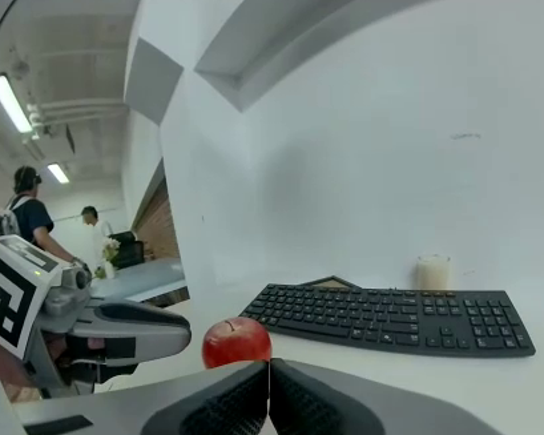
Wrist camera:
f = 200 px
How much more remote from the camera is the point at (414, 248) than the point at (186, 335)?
~19.5 centimeters.

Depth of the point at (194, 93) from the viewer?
~62.0 centimeters.

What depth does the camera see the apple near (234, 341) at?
~17.7 centimeters.

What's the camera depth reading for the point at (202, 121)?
~62.6 centimeters.

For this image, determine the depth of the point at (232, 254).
~63.6 centimeters.

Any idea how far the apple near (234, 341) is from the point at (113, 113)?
~370.5 centimeters.

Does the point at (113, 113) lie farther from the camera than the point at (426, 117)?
Yes.

